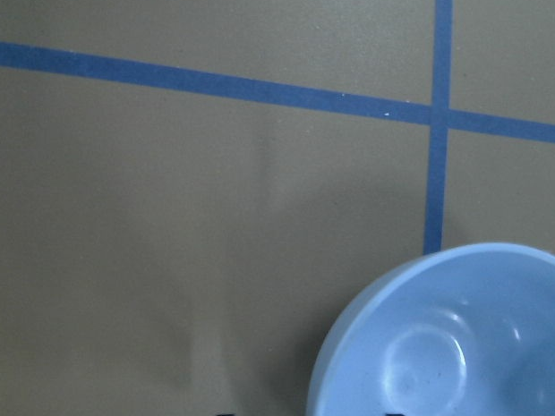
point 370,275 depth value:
21 cm
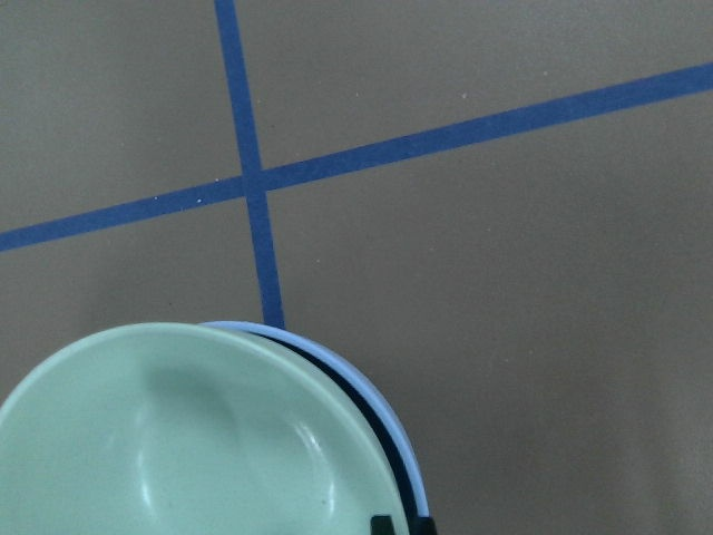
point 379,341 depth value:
22 cm
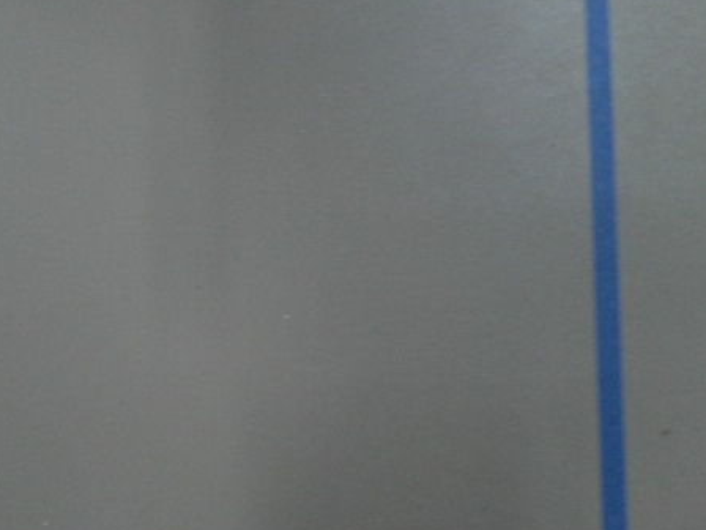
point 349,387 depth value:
34 cm
